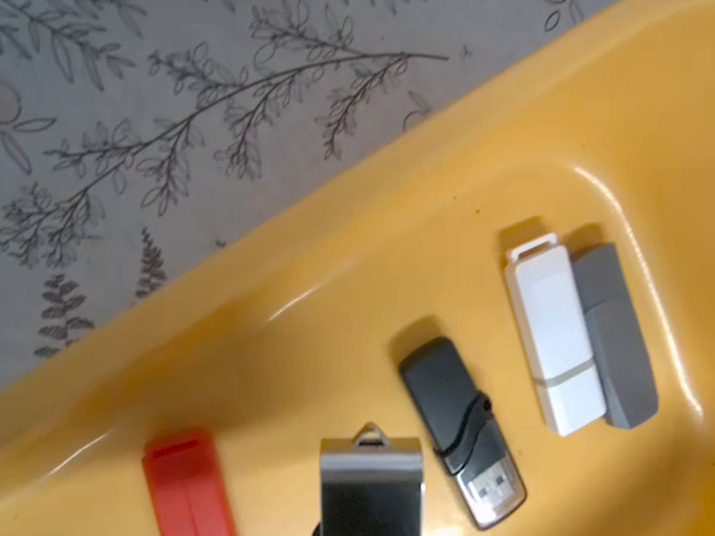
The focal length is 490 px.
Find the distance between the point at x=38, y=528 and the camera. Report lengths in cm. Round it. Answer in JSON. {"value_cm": 11}
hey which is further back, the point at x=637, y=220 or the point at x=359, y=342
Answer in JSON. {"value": "point at x=637, y=220"}
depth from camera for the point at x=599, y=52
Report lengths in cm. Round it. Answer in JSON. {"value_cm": 9}
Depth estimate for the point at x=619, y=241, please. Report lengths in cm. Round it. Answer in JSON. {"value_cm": 16}
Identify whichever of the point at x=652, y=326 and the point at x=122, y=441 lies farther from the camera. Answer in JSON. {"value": "point at x=652, y=326"}
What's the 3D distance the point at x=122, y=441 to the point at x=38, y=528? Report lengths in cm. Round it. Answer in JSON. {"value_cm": 3}
